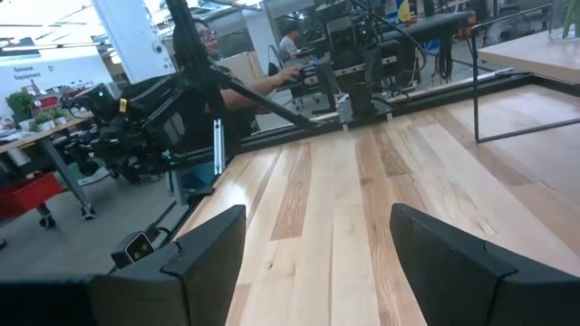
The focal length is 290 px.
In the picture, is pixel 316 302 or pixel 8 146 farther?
pixel 8 146

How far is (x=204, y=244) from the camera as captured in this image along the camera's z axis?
7.3cm

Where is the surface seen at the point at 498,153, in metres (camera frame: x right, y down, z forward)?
(0.310, -0.016, 0.434)

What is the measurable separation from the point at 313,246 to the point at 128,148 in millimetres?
701

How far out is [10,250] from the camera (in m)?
2.82

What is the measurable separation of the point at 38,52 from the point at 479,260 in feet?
15.96

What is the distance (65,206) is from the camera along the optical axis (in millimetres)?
3572

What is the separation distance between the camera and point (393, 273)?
295mm

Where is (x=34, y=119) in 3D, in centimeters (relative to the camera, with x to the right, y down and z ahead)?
(-258.6, -44.8, 293.4)

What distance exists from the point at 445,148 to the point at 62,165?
358.7 cm

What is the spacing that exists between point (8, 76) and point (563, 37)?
4.75 meters

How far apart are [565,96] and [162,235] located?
2.506 ft

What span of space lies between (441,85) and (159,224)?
0.75 meters

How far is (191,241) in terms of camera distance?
0.244ft

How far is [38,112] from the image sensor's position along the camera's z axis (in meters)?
3.01

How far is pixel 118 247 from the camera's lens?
16.12 inches

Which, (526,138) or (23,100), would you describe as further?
(23,100)

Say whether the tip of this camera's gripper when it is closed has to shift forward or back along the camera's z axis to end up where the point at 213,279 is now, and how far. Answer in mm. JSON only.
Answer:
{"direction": "back", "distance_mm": 35}

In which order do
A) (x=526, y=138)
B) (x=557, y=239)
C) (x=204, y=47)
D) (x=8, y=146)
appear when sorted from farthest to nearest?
(x=8, y=146)
(x=204, y=47)
(x=526, y=138)
(x=557, y=239)

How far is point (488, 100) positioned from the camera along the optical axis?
0.63 meters

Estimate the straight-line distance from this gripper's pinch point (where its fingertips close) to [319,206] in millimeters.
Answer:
347

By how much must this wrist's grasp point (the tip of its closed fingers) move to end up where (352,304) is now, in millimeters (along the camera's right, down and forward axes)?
(48, 115, 169)

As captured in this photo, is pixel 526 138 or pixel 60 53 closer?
pixel 526 138

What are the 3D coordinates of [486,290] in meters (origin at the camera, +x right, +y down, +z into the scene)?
(0.041, 0.027, 0.062)

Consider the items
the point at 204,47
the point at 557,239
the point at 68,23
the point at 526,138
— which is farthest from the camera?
the point at 68,23

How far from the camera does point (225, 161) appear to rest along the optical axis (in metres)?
0.77

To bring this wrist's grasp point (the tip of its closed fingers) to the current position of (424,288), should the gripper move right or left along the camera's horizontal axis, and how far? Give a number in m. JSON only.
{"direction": "right", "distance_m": 0.028}
